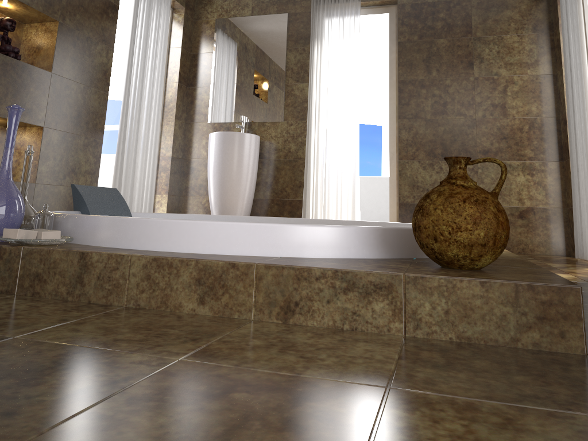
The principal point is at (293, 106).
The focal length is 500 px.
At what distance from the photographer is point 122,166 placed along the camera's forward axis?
3.81 meters

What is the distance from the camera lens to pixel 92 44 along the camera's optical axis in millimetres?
3620

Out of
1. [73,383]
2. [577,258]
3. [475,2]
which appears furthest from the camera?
[475,2]

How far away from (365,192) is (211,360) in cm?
616

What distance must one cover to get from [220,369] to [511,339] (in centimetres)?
58

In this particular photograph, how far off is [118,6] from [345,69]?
6.61ft

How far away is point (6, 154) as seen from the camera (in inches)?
58.9

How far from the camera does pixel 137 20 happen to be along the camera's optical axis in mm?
4110

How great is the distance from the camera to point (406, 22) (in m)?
4.49

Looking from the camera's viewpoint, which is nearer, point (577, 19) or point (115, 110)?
point (577, 19)

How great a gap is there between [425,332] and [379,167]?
64.5 feet

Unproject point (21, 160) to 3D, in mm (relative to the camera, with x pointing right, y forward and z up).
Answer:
(-1727, 3145, -343)

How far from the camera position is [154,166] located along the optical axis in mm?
4246

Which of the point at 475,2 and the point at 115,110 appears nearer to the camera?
the point at 475,2

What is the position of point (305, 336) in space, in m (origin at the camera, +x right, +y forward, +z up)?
(0.02, 0.98, -0.46)

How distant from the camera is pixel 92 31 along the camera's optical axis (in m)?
3.62

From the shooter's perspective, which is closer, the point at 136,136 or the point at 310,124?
the point at 136,136

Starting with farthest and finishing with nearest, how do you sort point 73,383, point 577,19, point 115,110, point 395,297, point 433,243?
point 115,110, point 577,19, point 433,243, point 395,297, point 73,383

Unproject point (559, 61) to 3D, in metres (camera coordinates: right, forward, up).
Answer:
(2.11, 3.96, 0.36)

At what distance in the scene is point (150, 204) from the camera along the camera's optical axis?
417 centimetres

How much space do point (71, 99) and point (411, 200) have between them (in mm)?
2746

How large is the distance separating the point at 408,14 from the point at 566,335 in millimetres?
3814

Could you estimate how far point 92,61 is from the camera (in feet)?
11.8
